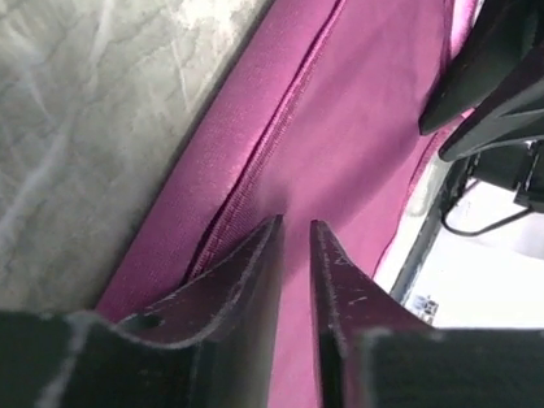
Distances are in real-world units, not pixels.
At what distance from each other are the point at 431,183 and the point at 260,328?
0.371 meters

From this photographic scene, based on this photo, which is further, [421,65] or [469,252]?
[469,252]

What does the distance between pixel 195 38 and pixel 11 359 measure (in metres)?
0.071

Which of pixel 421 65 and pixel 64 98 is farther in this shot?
pixel 421 65

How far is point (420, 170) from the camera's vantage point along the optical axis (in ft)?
1.063

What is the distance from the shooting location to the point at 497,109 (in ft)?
0.829

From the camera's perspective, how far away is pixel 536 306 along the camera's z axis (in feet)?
3.932

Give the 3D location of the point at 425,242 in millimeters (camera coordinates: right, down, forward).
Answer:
(163, 41, 535)

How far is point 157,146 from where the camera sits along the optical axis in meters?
0.096

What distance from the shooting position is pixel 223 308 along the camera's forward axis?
0.084 m

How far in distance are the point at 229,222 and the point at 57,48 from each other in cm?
6.1

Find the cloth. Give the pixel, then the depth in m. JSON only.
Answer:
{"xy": [353, 76], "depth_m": 0.165}

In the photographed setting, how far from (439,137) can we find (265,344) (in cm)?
24.7

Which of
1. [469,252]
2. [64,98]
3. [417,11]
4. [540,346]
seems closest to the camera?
[540,346]

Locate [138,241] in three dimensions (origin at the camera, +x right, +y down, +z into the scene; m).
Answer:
(-0.025, 0.007, 0.100)

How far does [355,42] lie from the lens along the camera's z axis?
0.154 meters

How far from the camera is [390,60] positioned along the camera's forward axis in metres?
0.192

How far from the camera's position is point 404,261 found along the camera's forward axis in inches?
18.91
